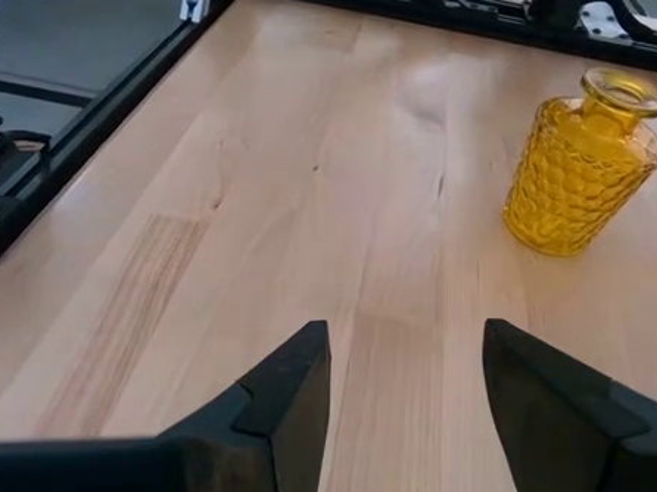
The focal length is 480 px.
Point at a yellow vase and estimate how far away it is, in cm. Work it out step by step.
Location: (591, 155)
Edge pixels: (536, 117), (627, 198)
Span in pixels = sqrt((627 - 536)^2 + (198 - 117)^2) = 122 px
Physical span: about 6.8 cm
Depth = focal length * physical span / span in pixels = 480 * 6.8 / 122 = 26.8 cm
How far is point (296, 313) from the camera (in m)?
0.248
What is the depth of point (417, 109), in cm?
40.7
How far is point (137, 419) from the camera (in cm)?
20.0
